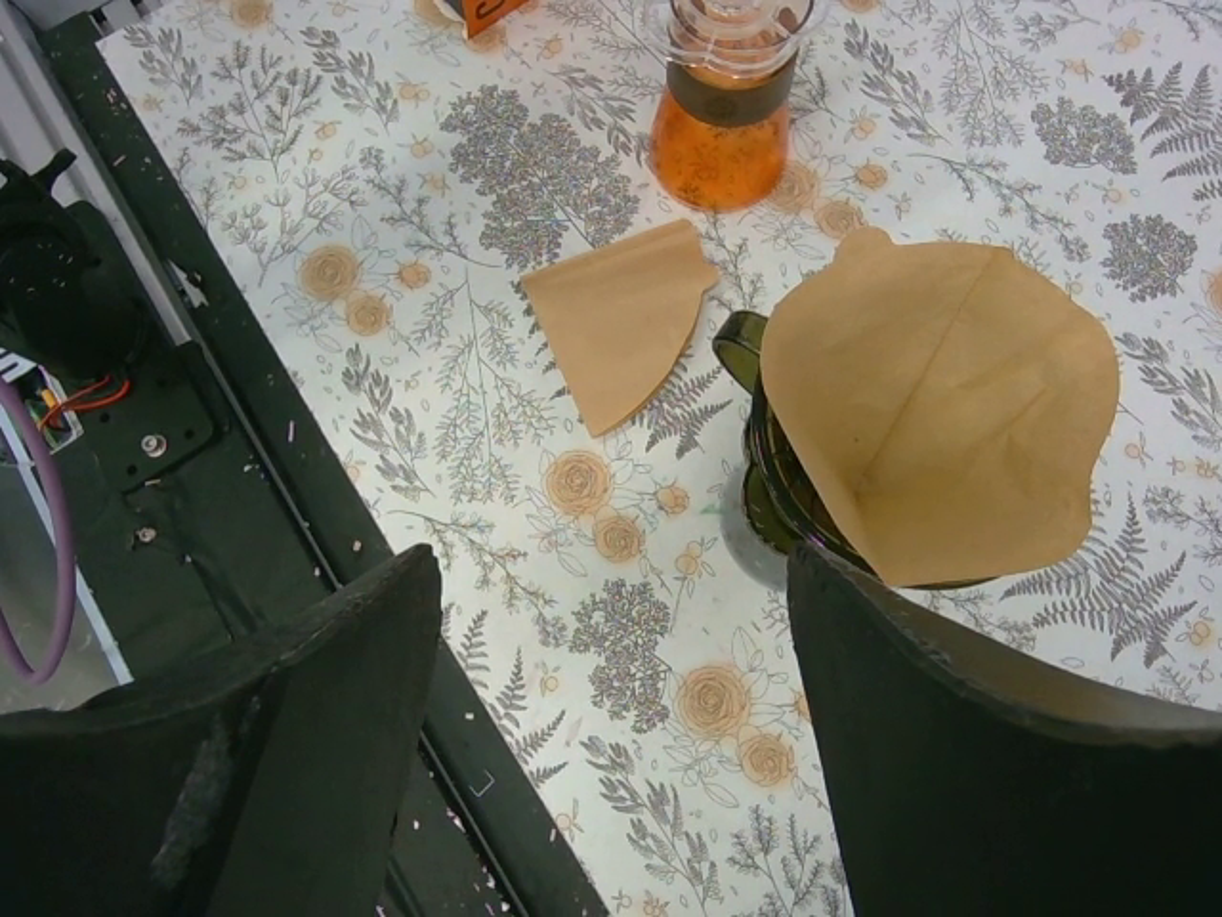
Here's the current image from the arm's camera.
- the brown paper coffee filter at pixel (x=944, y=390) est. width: 97 mm
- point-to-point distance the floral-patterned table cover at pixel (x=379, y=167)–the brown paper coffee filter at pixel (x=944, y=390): 406 mm
